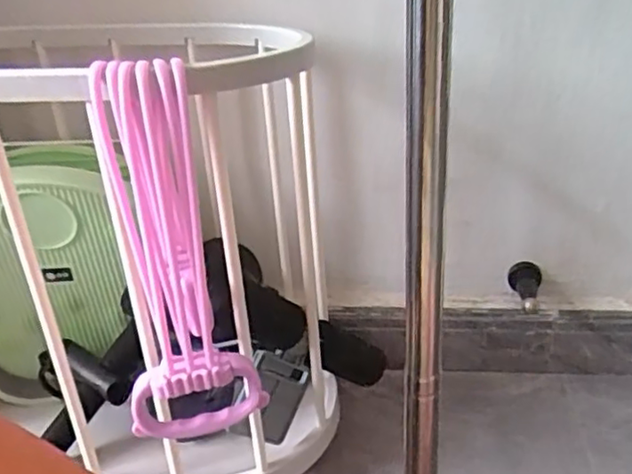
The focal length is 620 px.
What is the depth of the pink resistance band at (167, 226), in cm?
47.0
